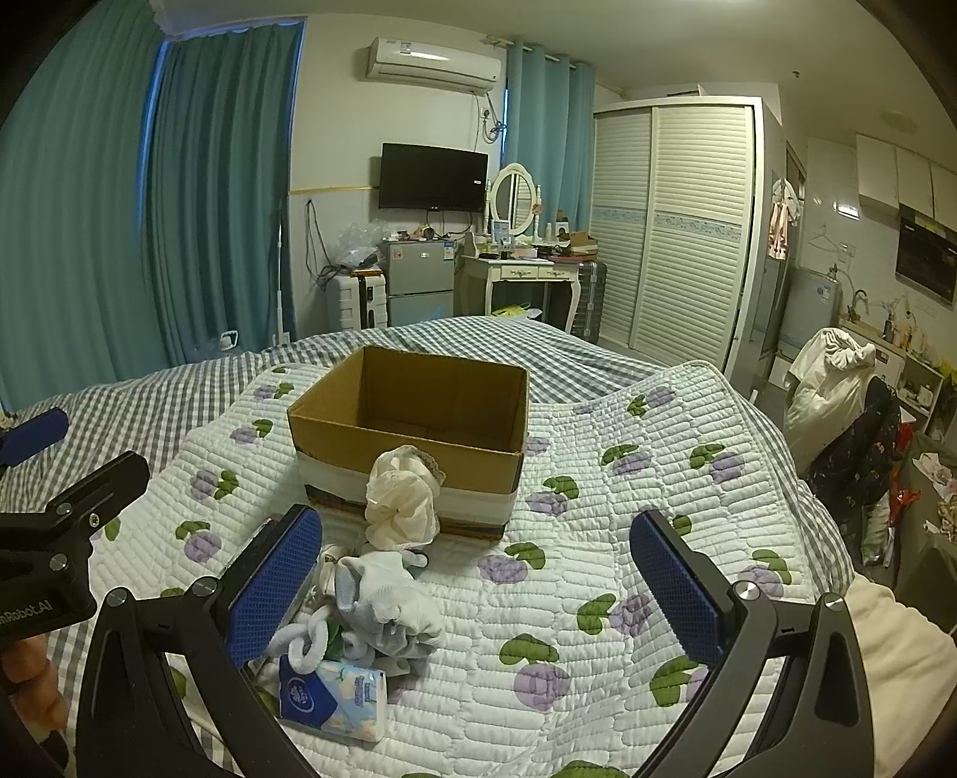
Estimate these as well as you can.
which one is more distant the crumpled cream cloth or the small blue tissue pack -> crumpled cream cloth
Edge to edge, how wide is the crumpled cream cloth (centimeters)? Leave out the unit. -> 5.5
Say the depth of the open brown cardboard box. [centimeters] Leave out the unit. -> 48.6
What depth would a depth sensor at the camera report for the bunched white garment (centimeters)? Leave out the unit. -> 21.7
